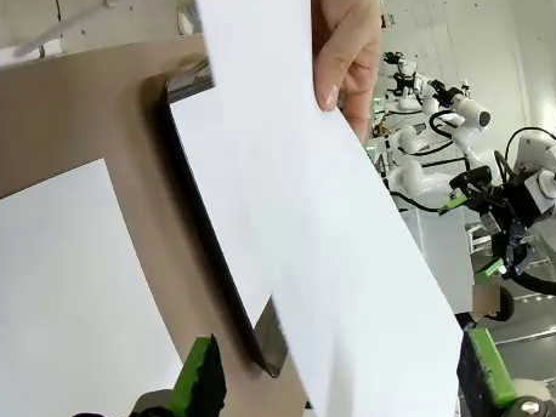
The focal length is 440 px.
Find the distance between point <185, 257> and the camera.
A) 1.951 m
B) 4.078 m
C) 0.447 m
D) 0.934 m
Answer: C
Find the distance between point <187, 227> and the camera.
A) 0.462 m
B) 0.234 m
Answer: A
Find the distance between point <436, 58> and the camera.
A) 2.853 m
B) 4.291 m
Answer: B
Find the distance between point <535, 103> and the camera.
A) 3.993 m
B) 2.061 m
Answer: A
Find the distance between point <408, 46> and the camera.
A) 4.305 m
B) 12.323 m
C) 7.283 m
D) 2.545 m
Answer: A
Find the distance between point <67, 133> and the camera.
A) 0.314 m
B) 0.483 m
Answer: A
